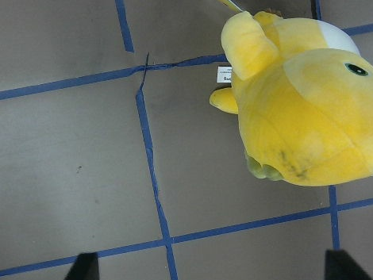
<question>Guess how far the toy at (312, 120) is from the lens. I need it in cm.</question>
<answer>approximately 26.0 cm</answer>
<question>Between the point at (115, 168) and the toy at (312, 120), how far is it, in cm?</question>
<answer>approximately 28.7 cm</answer>
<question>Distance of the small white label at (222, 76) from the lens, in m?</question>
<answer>approximately 0.458 m</answer>
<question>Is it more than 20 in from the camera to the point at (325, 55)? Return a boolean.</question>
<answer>false</answer>
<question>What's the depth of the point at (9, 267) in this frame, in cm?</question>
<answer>approximately 50.1 cm</answer>
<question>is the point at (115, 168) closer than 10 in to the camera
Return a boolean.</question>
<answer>false</answer>
